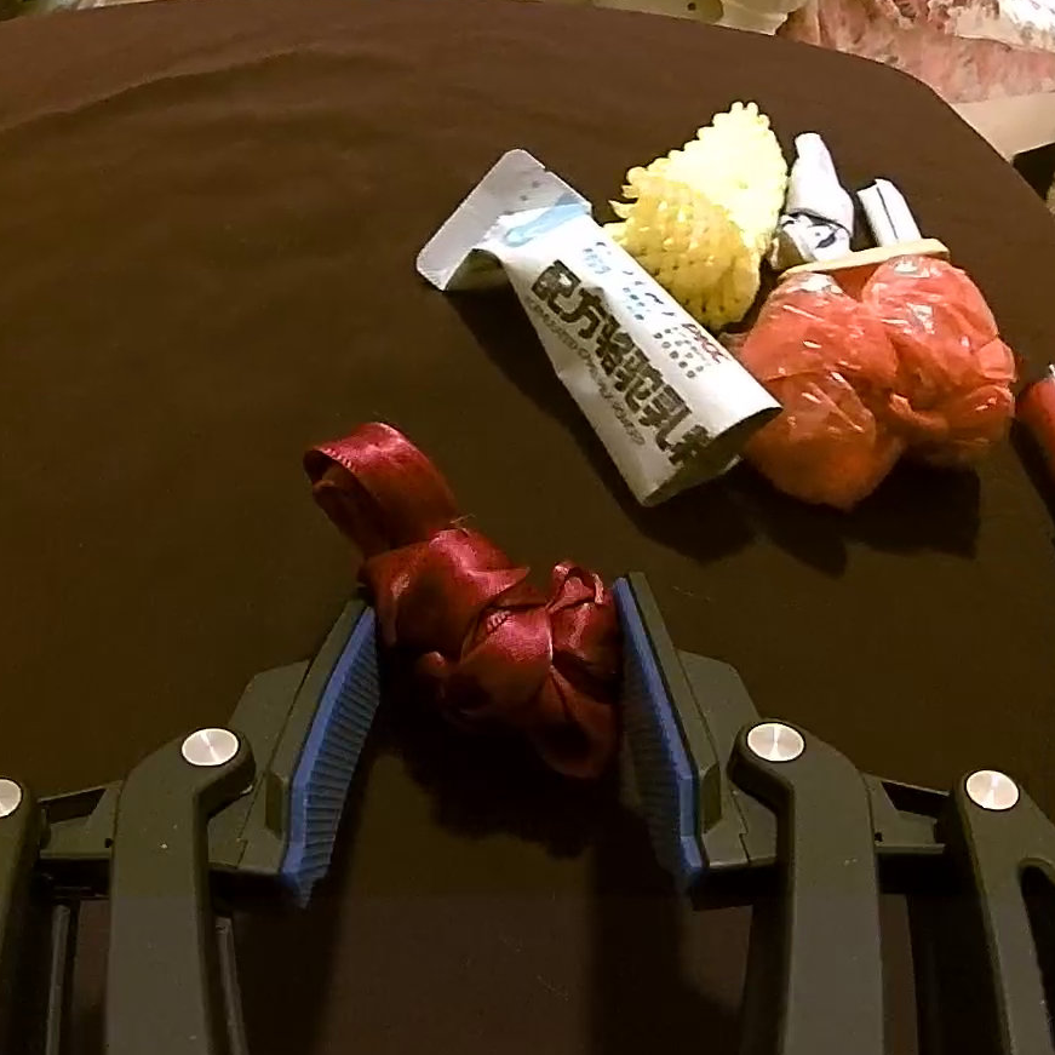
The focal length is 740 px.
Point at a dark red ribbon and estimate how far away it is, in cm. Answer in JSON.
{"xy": [517, 654], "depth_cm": 10.1}
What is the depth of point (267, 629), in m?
0.13
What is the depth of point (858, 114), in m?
0.31
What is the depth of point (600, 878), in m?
0.10
